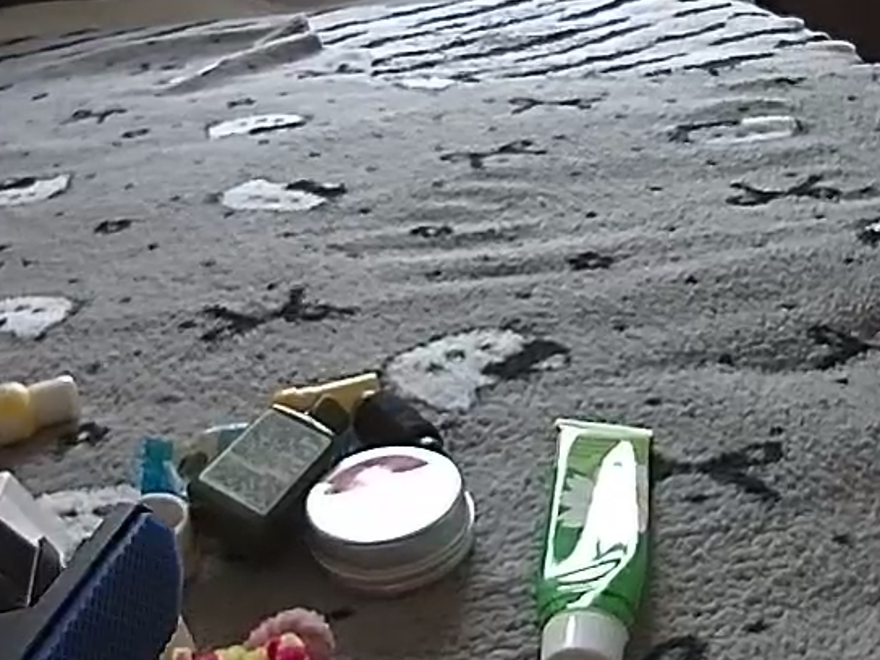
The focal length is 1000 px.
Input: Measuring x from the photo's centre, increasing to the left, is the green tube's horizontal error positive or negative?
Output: Negative
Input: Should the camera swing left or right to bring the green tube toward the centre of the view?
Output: Right
